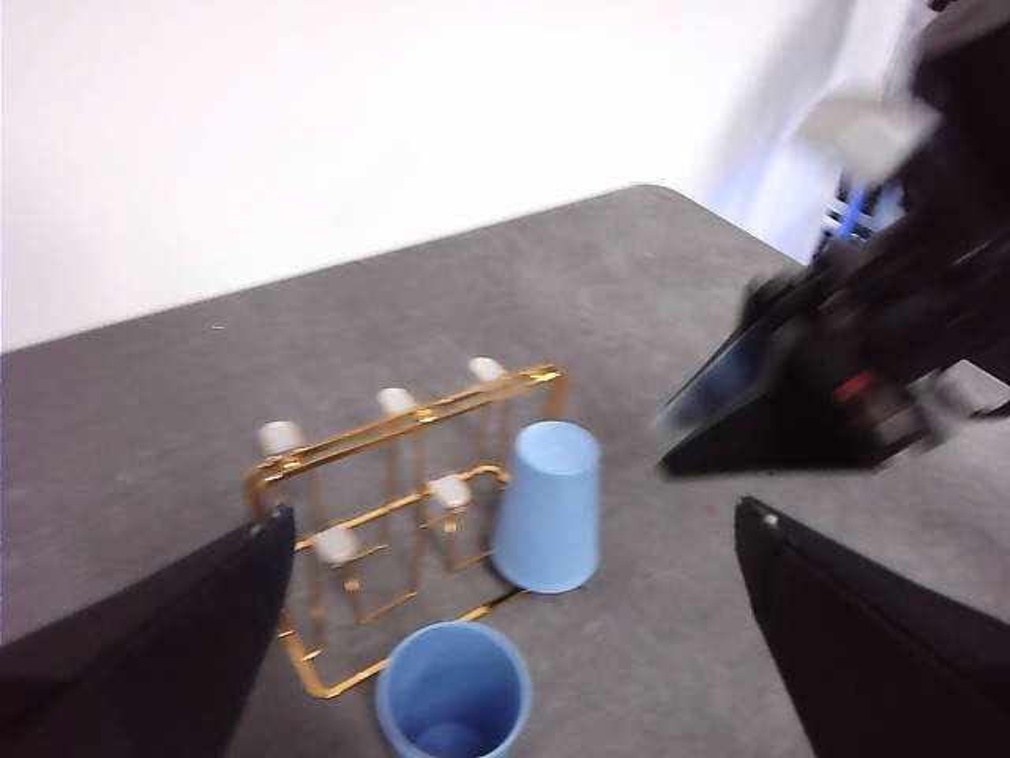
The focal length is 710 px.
**Give me the width of the light blue ribbed cup located at x=545, y=540, please. Answer in a sentence.**
A gripper closing on the light blue ribbed cup located at x=545, y=540 needs an opening of about 6.9 cm.

**Estimate depth: the light blue ribbed cup located at x=545, y=540. Answer in a sentence.**
In camera coordinates, the light blue ribbed cup located at x=545, y=540 has a depth of 50.7 cm.

**Tell me the actual length of the light blue ribbed cup located at x=545, y=540. Answer in a sentence.**
The longest side of the light blue ribbed cup located at x=545, y=540 is approximately 12.9 cm.

